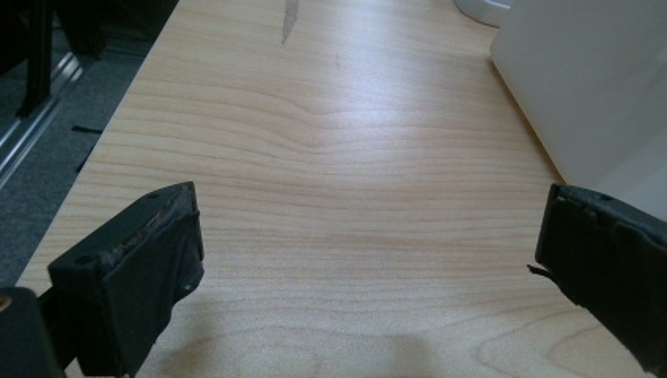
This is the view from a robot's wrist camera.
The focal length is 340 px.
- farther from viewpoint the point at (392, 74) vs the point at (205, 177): point at (392, 74)
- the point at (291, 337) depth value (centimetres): 12
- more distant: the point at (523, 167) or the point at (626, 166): point at (523, 167)
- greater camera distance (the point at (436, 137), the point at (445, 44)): point at (445, 44)
